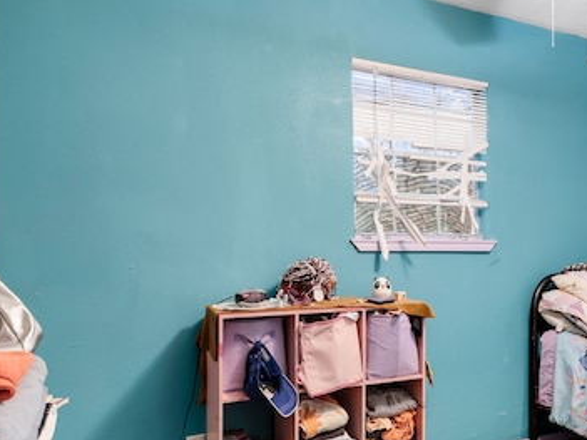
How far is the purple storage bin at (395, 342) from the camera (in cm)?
203.3
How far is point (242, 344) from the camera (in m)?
1.830
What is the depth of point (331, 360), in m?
1.892
